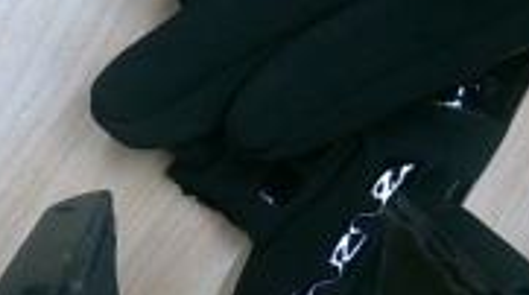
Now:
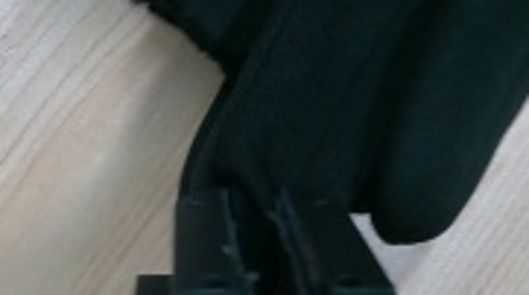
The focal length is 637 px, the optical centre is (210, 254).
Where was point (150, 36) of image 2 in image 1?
[214, 216]
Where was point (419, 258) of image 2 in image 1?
out of view
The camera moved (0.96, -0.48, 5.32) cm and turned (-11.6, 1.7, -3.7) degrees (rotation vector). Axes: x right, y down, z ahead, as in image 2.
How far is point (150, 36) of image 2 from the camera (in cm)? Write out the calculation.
Same point in image 1: (214, 216)
Lens distortion: small
With the camera's turn undone = (214, 216) rotated by (11.6, -1.7, 3.7) degrees = (202, 83)
Parallax in x = 202 − 150 = 52 px
Pixels from centre = 202 − 210 = -8 px
Depth = (focal length × move right − pixels from centre × move ahead) / parallax = (637 × 0.96 − (-8) × 5.32) / 52 = (611.52 − (-42.56)) / 52 = 654.08 / 52 = 12.6 cm
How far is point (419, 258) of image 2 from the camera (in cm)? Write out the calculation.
Same point in image 1: out of view, so can't triangulate
Depth by eye ≈ 14.4 cm
